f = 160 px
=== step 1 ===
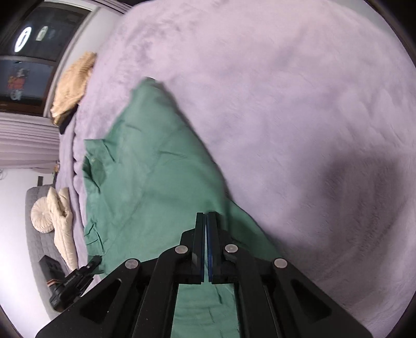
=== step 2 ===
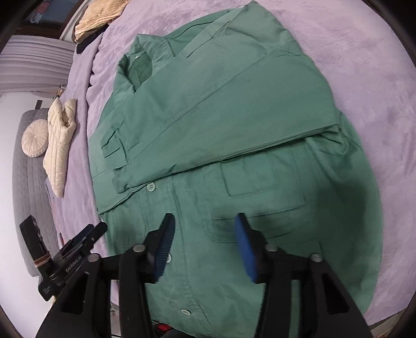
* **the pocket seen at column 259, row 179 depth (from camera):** 5.8 inches
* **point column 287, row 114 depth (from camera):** 5.1 inches
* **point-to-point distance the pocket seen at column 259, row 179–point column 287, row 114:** 2.7 inches
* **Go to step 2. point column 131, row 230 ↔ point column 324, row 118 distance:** 12.7 inches
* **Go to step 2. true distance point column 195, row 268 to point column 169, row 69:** 11.2 inches
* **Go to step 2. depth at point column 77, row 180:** 16.0 inches
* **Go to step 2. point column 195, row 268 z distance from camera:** 6.9 inches
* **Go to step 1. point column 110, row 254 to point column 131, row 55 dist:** 17.6 inches
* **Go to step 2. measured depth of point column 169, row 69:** 8.1 inches
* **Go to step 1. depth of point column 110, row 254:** 10.0 inches
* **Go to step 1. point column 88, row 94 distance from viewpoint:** 21.2 inches
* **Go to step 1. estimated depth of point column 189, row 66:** 5.9 inches
